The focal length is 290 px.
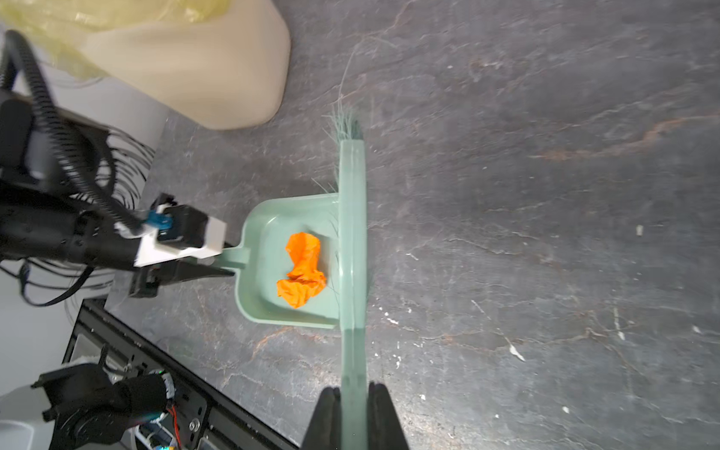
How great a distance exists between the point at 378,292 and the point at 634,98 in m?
0.313

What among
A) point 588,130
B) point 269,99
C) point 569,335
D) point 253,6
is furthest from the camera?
point 269,99

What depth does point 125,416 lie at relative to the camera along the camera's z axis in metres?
0.353

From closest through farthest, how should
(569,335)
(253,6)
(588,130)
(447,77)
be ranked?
(569,335) < (588,130) < (447,77) < (253,6)

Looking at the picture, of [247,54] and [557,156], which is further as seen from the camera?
[247,54]

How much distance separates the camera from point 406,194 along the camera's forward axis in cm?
35.8

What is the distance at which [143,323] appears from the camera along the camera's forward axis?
0.499m

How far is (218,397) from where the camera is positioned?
0.401 m

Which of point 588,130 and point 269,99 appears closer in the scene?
point 588,130

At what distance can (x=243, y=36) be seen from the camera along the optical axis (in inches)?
15.21

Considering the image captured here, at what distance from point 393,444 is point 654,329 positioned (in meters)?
0.302

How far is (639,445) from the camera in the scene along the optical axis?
23.3 centimetres

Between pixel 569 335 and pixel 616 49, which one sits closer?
pixel 569 335

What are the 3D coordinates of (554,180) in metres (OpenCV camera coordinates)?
(0.197, -0.042, 0.299)

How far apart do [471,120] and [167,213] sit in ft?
1.090

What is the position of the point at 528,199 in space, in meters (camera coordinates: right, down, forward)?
(0.175, -0.024, 0.305)

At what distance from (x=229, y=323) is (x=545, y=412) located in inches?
15.77

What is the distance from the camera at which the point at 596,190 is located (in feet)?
0.933

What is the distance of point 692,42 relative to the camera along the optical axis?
282mm

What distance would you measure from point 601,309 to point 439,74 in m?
0.299

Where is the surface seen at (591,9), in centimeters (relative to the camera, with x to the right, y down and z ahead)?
(24.7, -21.5, 32.3)

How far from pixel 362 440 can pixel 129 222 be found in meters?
0.246

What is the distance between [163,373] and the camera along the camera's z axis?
432 mm
